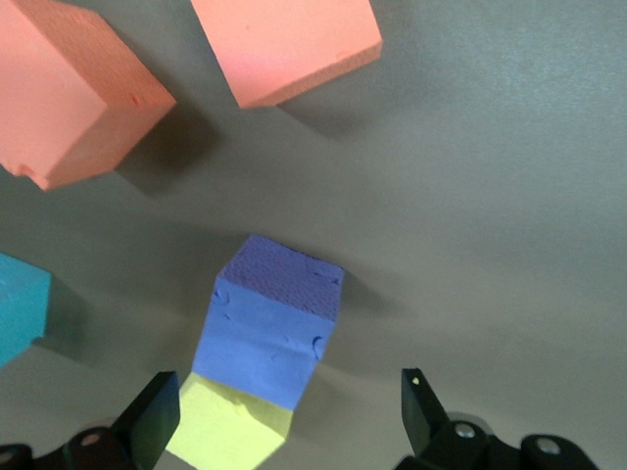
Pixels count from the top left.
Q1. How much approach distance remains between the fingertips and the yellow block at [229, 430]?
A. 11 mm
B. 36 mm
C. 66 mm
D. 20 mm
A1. B

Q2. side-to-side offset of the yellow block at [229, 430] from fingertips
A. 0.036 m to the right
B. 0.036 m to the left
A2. B

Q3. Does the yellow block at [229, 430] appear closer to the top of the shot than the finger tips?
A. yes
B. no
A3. B

